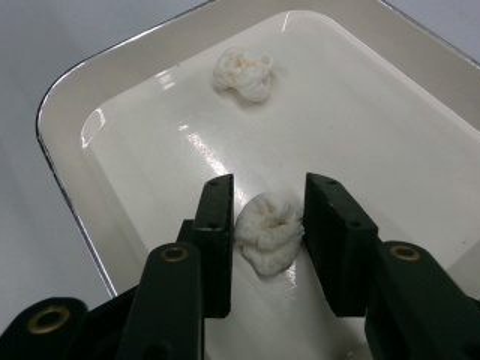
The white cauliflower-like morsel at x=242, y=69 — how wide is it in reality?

about 24 mm

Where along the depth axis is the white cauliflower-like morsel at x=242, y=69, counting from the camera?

about 133 mm

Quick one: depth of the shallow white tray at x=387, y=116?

about 133 mm

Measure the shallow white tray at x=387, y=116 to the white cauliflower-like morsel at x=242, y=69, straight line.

about 62 mm

